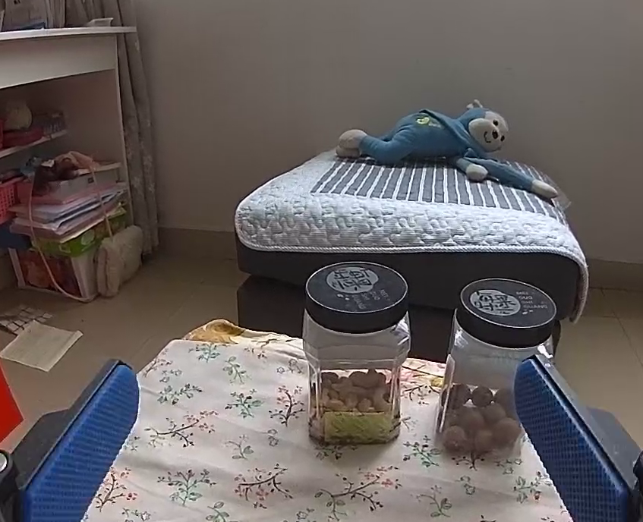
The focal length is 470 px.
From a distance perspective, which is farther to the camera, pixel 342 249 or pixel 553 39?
pixel 553 39

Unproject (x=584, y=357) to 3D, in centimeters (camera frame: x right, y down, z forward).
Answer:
(60.8, 23.2, 95.1)

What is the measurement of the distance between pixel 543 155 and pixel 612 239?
341 millimetres

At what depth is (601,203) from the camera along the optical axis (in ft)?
3.778

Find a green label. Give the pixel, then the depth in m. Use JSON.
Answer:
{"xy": [356, 426], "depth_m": 0.442}

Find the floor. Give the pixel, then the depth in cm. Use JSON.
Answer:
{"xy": [98, 328], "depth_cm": 110.6}

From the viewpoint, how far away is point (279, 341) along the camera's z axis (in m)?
0.594

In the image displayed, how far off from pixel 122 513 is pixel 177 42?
1.254m

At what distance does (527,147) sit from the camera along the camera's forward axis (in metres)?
1.144

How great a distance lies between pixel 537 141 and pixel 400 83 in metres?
0.399

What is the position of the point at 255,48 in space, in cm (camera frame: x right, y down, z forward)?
(-18.4, -58.5, 119.2)

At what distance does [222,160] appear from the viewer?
53.24 inches

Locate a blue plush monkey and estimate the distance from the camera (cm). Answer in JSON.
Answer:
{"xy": [433, 142], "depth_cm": 93.4}

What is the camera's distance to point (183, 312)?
118.2 centimetres

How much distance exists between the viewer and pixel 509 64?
1.066 meters

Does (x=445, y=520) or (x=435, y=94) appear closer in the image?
(x=445, y=520)

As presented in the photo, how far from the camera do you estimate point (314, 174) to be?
2.942ft

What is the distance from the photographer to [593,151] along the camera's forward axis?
3.613ft

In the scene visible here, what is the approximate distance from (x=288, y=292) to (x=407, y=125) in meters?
0.444

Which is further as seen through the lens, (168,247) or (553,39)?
(168,247)
